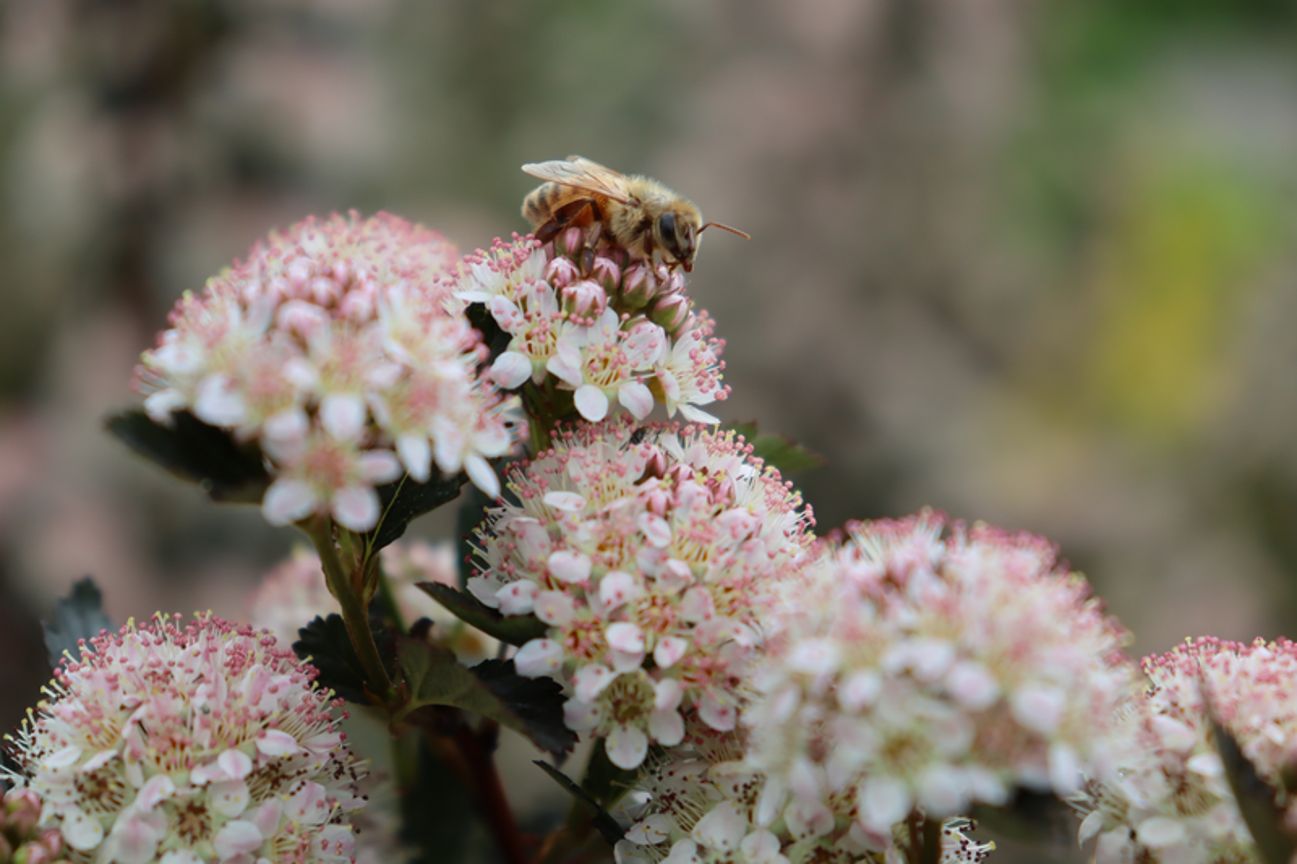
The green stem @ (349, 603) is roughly 0.2cm across.
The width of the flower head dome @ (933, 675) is 2.7cm.
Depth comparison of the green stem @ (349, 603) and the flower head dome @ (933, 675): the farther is the green stem.
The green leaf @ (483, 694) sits 11.0cm from the camera.
